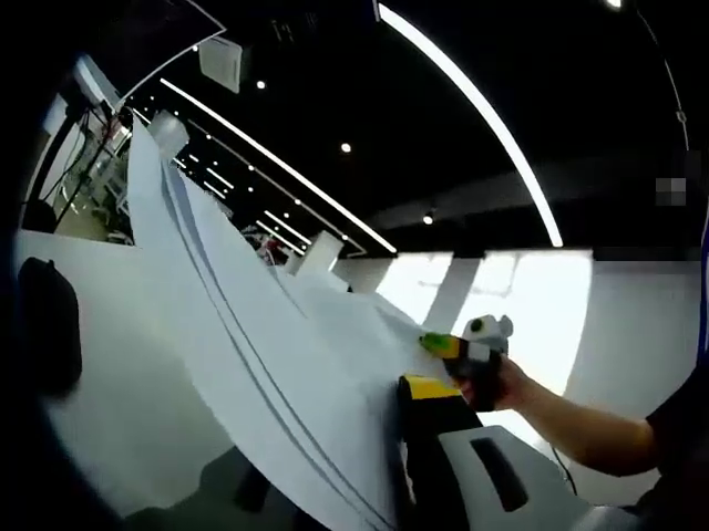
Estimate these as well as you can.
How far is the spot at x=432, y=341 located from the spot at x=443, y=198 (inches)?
About 119.0 in.
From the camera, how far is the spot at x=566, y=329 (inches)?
About 70.6 in.
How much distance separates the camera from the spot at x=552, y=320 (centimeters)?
About 199.3 cm.
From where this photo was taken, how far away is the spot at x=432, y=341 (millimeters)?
About 249 mm.
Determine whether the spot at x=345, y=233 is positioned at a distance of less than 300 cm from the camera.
No.
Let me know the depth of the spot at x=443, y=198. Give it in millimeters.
About 2971 mm.
